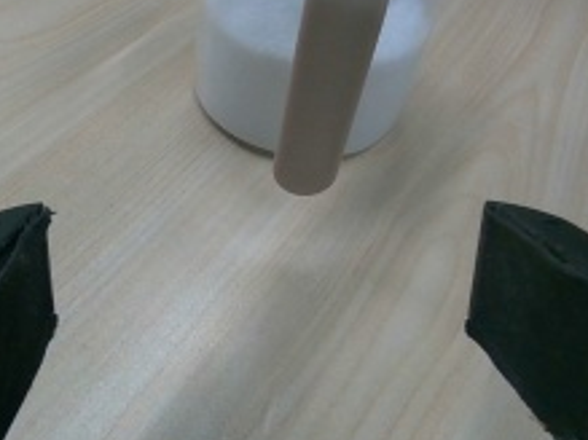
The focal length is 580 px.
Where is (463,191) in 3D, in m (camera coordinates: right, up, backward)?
(0.057, 0.010, -0.210)

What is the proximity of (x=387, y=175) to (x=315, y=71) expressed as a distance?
0.079 m

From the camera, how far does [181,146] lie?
20.2 cm

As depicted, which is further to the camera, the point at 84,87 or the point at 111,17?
the point at 111,17

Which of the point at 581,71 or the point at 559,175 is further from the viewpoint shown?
the point at 581,71

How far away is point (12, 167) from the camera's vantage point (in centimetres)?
18.2

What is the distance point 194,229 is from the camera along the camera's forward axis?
180 millimetres

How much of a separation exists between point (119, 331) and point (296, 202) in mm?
72

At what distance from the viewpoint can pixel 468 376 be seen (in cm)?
16.5

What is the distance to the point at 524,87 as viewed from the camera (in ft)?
0.841

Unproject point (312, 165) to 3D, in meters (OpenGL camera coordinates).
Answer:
(0.005, 0.015, -0.157)

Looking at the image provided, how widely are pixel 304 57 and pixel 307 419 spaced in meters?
0.089

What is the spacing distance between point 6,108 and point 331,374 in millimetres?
145

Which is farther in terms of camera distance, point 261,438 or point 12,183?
point 12,183

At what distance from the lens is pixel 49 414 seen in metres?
0.137

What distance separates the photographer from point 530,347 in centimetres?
8.8

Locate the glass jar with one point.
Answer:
(315,25)

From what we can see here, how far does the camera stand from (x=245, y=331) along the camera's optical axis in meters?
0.161
